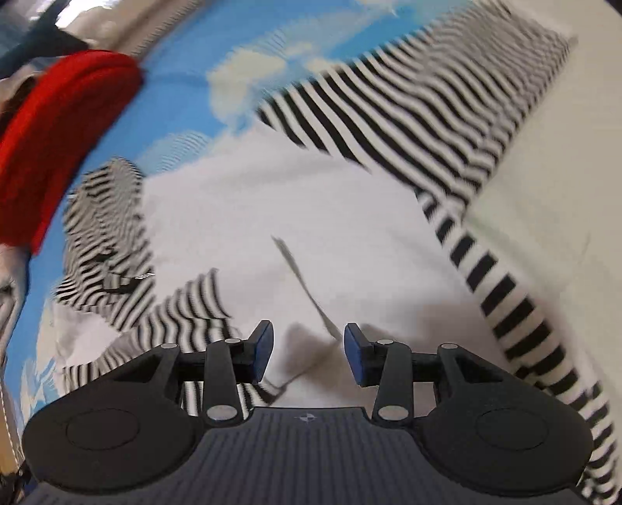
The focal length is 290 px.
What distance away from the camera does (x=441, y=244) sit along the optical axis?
15.3 cm

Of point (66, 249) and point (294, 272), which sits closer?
point (294, 272)

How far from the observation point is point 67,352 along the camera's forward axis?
0.311 metres

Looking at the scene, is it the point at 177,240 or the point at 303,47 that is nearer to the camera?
the point at 177,240

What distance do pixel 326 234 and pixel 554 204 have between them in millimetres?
172

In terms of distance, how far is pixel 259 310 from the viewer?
0.206 metres

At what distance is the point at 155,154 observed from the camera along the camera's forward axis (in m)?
0.372

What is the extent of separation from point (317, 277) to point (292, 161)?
0.103 meters

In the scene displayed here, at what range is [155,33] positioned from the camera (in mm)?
729

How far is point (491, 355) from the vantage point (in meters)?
0.131

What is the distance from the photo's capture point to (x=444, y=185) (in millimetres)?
186

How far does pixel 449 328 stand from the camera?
14.5 centimetres

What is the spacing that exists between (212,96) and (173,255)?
25.4cm

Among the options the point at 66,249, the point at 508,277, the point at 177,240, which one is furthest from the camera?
the point at 66,249

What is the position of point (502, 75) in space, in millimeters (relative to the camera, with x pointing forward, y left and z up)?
(182, -176, 169)

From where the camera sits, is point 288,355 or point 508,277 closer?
point 508,277

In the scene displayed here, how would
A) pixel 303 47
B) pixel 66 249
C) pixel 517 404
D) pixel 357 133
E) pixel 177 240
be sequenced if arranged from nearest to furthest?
pixel 517 404
pixel 357 133
pixel 177 240
pixel 303 47
pixel 66 249

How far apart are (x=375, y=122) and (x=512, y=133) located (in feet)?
0.387

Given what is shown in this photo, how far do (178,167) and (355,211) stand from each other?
0.829ft

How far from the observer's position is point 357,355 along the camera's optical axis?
0.324 ft

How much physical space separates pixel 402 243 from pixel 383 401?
127 millimetres

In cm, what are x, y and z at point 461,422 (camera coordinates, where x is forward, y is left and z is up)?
(5.0, -3.3, -3.5)

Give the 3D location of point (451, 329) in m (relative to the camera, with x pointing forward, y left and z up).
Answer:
(0.144, -0.079, -0.038)
